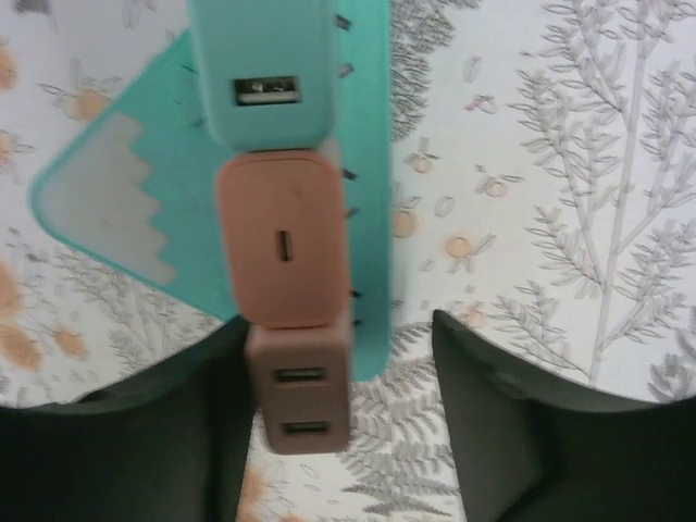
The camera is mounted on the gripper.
(1) Which way would a fan aimed from the pastel socket strip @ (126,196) at the teal plug push the air, right or left as seen by the camera?
Solution: right
(2) With columns numbered from the left edge, is the column shift that would bring the pastel socket strip to the centre positive or negative?
Solution: positive
(3) Scanning upward from the bottom edge of the image, which of the teal plug or the pastel socket strip do you hit last?
Solution: the teal plug
(4) With one ping from a sonar on the camera, would it pick up the echo off the teal plug before the one off the pastel socket strip?
Solution: yes
